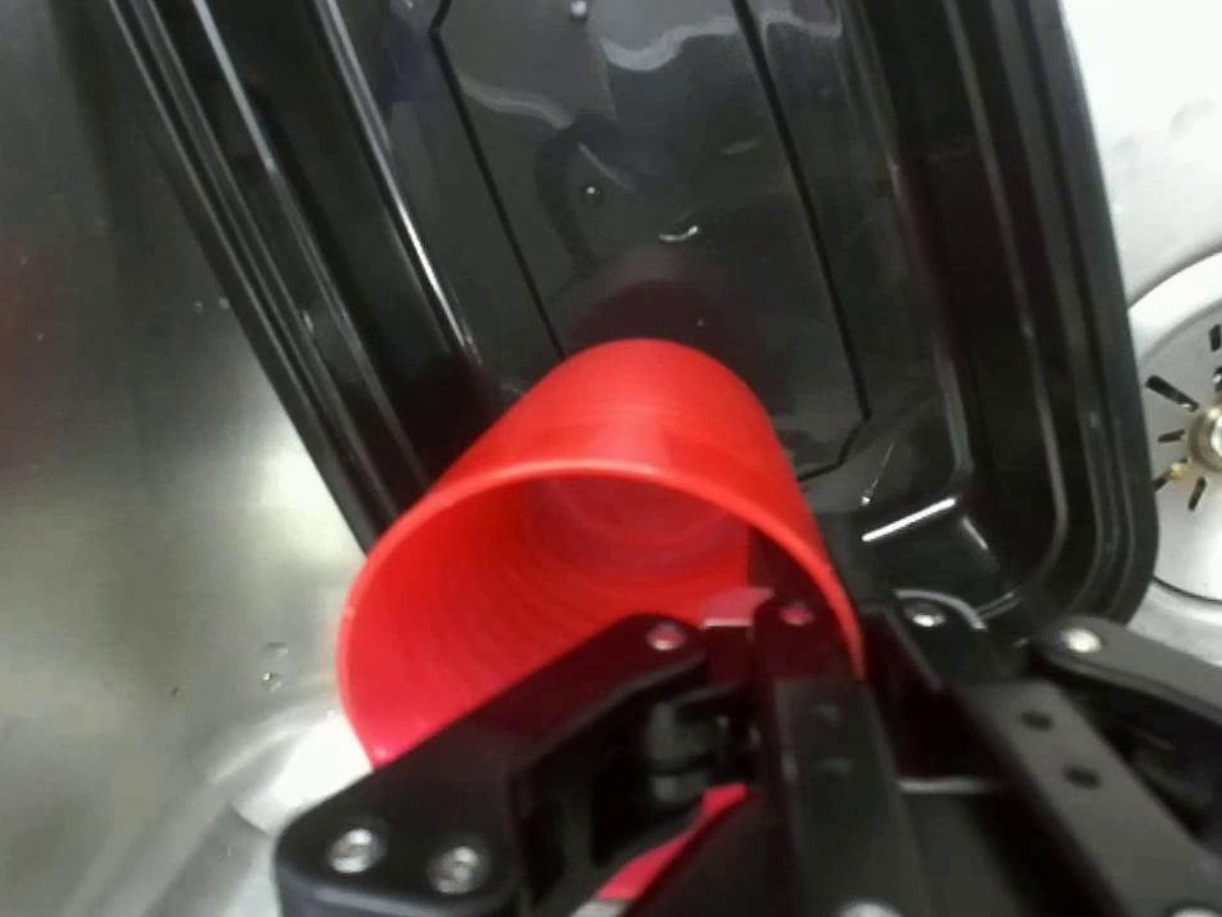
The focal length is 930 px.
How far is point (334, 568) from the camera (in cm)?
24.8
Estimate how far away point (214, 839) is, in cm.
24.6
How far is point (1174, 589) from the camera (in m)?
0.238
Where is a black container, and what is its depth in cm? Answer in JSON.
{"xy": [499, 182], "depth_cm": 20.7}
